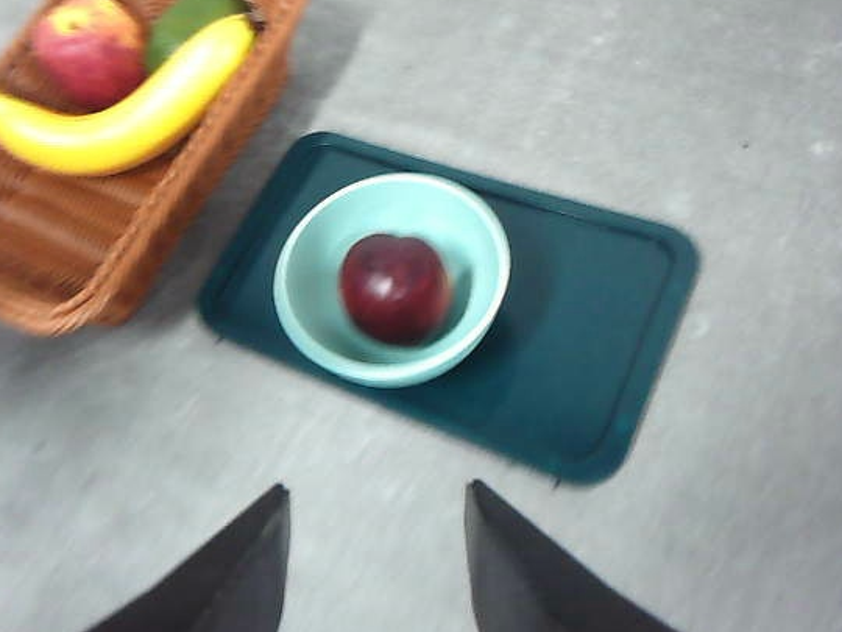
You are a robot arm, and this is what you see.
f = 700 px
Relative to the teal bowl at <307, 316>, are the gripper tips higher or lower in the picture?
lower
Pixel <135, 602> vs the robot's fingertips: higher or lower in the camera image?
lower
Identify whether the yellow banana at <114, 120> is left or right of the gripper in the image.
left
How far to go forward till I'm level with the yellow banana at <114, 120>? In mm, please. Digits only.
368
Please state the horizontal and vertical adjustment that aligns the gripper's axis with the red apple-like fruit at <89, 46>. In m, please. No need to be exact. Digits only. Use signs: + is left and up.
0.18, 0.08
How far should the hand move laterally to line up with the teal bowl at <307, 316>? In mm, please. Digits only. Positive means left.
36
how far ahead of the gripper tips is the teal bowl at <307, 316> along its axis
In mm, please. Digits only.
249
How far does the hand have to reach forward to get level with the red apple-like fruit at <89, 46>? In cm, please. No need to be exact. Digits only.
39
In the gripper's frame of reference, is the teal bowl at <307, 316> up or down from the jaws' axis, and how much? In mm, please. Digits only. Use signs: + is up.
-53
